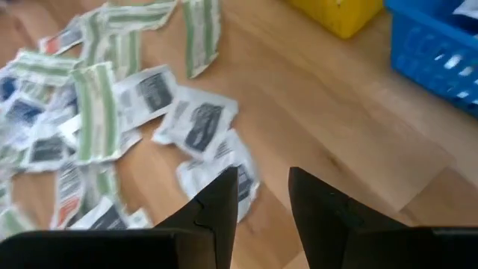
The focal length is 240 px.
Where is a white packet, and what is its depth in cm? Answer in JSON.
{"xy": [195, 125], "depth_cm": 17.5}
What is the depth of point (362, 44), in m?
0.165
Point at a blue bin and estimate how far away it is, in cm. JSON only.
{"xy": [434, 39], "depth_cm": 10.4}
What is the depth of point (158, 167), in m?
0.175
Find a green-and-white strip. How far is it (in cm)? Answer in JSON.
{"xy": [93, 78], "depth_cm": 20.1}
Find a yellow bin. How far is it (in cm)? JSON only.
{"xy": [342, 15], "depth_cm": 14.6}
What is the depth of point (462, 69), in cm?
10.7
